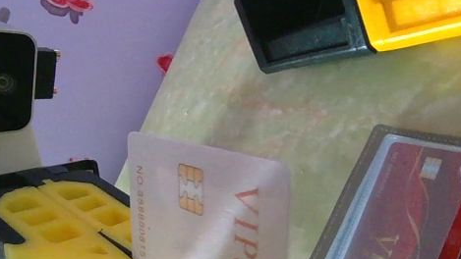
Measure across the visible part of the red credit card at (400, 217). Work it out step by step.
Actual size ~ 4.5 cm
Edge pixels: (367, 203), (446, 238)
Apparent size = sqrt((446 - 367)**2 + (238 - 203)**2) = 86 px
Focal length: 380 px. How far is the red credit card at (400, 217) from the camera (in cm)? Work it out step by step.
Depth = focal length * actual size / apparent size = 380 * 4.5 / 86 = 19.9 cm
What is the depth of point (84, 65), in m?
0.725
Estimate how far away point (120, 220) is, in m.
0.135
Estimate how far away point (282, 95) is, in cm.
34.9
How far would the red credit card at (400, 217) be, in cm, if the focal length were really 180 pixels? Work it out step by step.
Depth = focal length * actual size / apparent size = 180 * 4.5 / 86 = 9.4 cm
